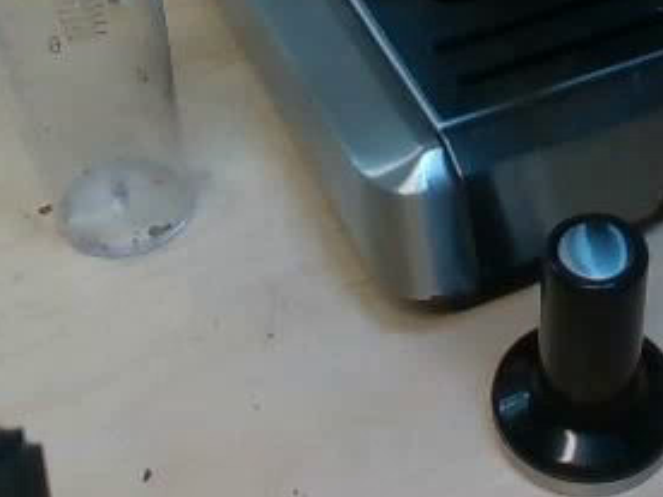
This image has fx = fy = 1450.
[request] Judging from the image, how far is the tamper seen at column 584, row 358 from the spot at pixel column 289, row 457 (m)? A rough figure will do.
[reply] Around 0.09 m, point to point.
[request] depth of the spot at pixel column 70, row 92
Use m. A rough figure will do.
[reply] I'd estimate 0.39 m.
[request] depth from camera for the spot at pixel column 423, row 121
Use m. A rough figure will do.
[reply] Depth: 0.39 m.
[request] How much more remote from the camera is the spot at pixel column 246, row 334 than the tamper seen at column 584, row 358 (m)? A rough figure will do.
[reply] Just about 0.07 m.
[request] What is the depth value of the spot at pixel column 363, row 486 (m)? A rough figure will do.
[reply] Looks like 0.38 m.
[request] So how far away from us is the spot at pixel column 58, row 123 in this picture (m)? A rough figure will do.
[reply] Maybe 0.40 m.
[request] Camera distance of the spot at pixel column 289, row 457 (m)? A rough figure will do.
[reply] It's roughly 0.39 m from the lens.
